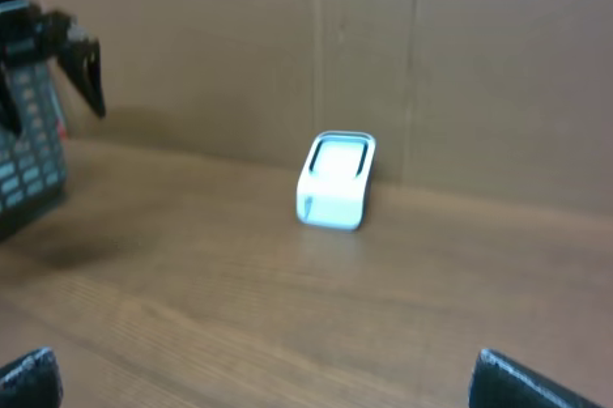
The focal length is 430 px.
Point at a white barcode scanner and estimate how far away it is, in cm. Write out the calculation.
Location: (332, 187)
Edges: (302, 172), (367, 184)
Size in the image = √((367 − 302)² + (184 − 172)²) = 66 px
Actual size ≈ 8.8 cm
Distance from the camera = focal length × actual size / size in the image = 430 × 8.8 / 66 = 57.3 cm
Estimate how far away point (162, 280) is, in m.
0.508
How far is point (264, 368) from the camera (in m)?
0.382
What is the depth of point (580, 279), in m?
0.446
